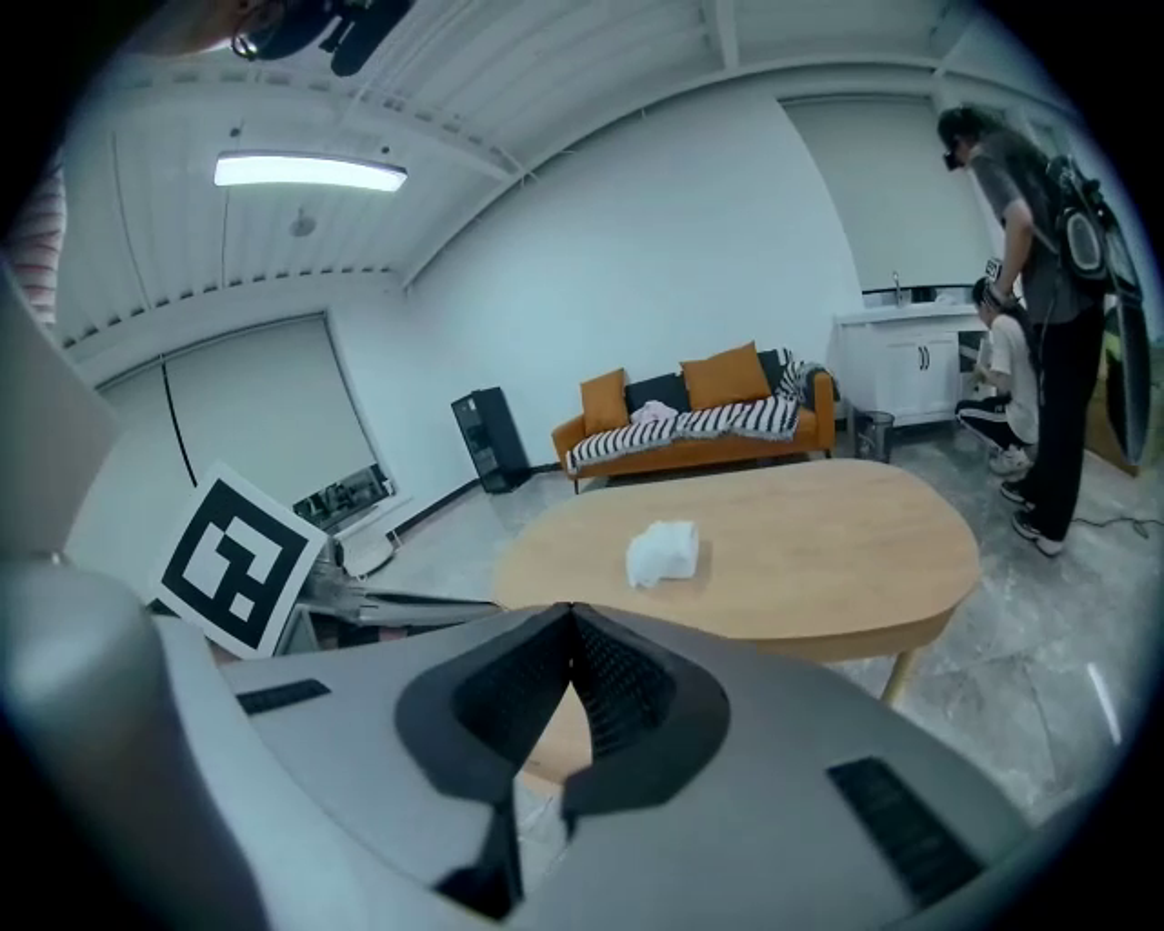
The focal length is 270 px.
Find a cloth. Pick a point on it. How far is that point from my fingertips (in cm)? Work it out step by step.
Where the fingertips would meet: pixel (558, 600), depth ≈ 10.7 cm
Cloth: pixel (662, 550), depth ≈ 40.1 cm
Forward = object depth - fingertip depth = 40.1 - 10.7 = 29.4 cm
Right of the fingertips ≈ 14.0 cm
Down from the fingertips ≈ 6.7 cm
Straight-line distance = √(forward² + right² + down²) = √(29.4² + 14.0² + 6.7²) = 33.2 cm
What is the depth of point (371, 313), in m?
2.352
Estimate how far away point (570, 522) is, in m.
0.738
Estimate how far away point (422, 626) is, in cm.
13.0
